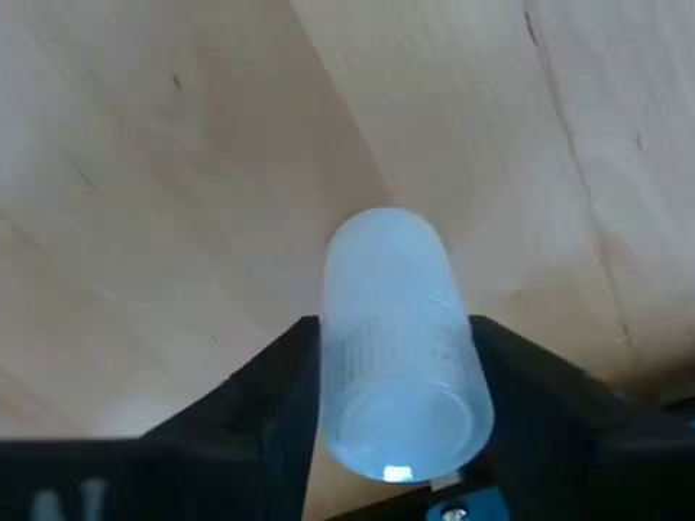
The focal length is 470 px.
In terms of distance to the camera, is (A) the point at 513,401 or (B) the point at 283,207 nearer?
(A) the point at 513,401

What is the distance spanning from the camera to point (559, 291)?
141 millimetres

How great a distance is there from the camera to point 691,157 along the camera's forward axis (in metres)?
0.120

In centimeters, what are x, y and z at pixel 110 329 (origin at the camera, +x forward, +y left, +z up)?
(15.2, 7.6, -2.2)

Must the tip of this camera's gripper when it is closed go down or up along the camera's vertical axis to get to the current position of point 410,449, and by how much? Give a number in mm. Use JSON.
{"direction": "down", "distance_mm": 19}

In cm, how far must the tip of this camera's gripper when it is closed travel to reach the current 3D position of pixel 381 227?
2.9

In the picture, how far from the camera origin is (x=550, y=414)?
0.071 metres

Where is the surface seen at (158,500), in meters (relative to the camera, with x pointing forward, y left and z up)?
(0.036, 0.015, -0.019)

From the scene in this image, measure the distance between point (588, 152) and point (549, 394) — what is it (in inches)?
3.00

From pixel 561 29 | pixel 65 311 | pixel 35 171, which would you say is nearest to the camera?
pixel 561 29

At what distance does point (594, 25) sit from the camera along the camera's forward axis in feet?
0.345

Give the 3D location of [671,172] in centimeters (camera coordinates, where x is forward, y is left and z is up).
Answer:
(12.2, -8.7, 2.4)

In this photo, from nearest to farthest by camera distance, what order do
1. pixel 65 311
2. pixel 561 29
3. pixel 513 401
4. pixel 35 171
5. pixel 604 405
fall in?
pixel 604 405 < pixel 513 401 < pixel 561 29 < pixel 35 171 < pixel 65 311

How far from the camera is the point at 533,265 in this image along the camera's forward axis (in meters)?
0.137

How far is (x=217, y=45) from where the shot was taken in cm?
10.9

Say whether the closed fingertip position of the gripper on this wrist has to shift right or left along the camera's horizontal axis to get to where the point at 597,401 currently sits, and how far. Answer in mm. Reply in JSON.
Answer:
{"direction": "right", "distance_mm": 21}

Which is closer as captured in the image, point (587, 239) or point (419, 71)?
point (419, 71)

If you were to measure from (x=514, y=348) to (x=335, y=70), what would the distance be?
7.5 centimetres

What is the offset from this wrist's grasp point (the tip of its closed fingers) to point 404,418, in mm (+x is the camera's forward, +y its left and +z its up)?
(-22, 3, -12)

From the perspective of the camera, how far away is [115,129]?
120 mm

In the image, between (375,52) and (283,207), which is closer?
(375,52)

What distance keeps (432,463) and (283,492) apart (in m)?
0.034

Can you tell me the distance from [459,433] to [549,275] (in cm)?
7.0

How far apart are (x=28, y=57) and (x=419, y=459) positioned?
0.419 ft

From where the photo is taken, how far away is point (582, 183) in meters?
0.124

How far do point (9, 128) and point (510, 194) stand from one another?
0.435 ft

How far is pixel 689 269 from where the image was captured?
137 mm
